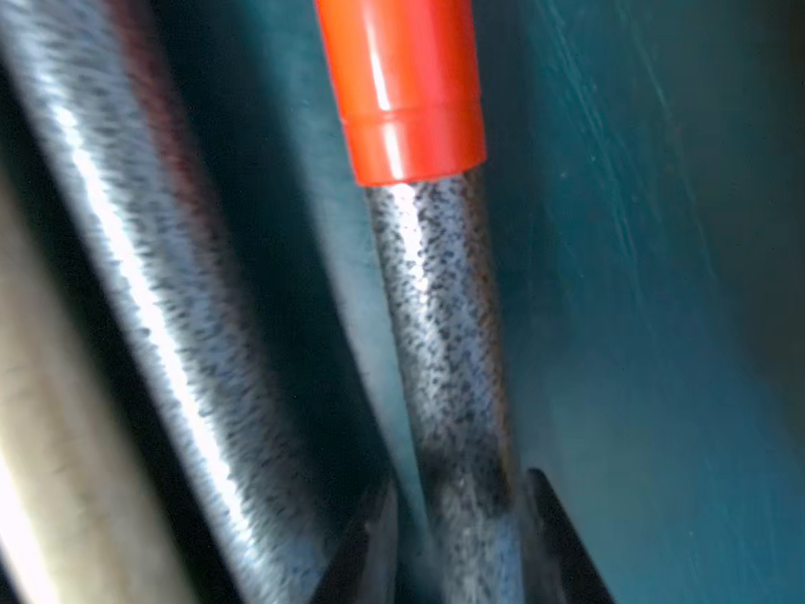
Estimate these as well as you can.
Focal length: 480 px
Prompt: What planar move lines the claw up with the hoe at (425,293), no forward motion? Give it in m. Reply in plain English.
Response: You'd go 0.004 metres to the left and 0.044 metres up.

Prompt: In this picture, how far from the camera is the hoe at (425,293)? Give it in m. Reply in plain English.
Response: Close to 0.084 metres.

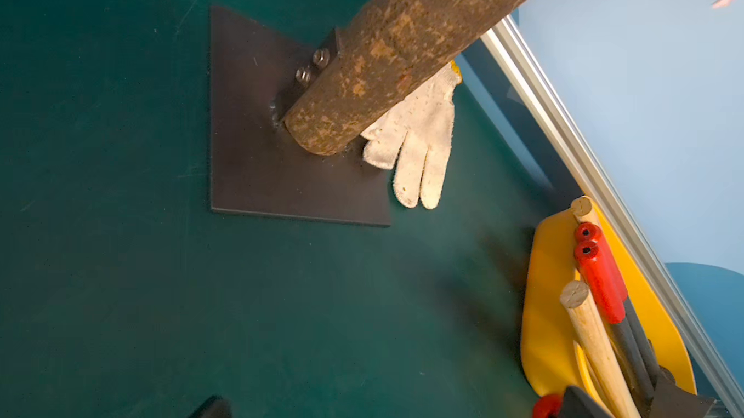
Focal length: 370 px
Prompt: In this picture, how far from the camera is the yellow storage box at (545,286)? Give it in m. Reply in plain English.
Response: Close to 0.368 metres.

